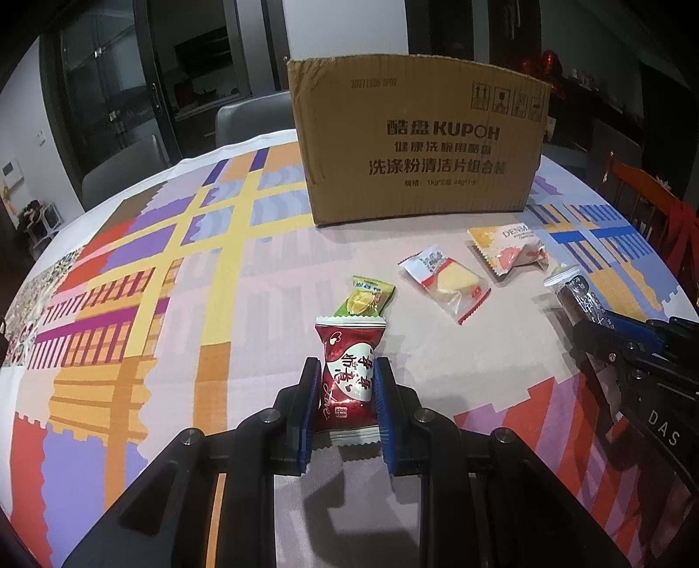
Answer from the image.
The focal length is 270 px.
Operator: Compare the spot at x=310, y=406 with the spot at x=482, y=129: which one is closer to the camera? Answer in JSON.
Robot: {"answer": "spot at x=310, y=406"}
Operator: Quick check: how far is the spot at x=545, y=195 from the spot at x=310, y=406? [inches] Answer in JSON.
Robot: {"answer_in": 15.4}
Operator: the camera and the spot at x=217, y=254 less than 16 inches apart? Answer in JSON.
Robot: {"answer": true}
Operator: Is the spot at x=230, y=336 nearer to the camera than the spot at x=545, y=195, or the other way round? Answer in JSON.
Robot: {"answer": "spot at x=230, y=336"}
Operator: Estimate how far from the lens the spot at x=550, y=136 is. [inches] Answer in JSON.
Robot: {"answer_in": 65.3}
